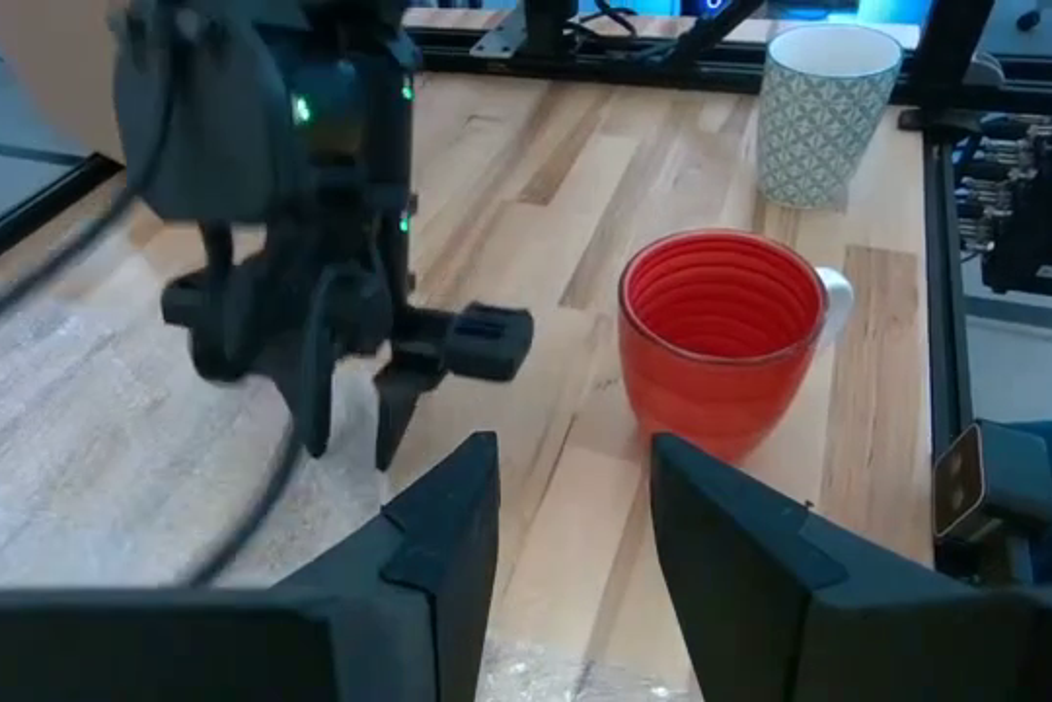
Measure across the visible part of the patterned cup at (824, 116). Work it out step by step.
Actual size ≈ 7.7 cm
Opposite edges: (760, 106), (878, 125)
Apparent size = √((878 - 760)² + (125 - 106)²) = 120 px
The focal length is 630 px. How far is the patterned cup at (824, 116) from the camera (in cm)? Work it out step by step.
Distance = focal length · actual size / apparent size = 630 · 7.7 / 120 = 40.4 cm
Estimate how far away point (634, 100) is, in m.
0.621
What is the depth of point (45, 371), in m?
0.440
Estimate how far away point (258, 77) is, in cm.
19.1
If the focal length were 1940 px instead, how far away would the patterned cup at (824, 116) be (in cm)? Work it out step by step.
Distance = focal length · actual size / apparent size = 1940 · 7.7 / 120 = 124.5 cm
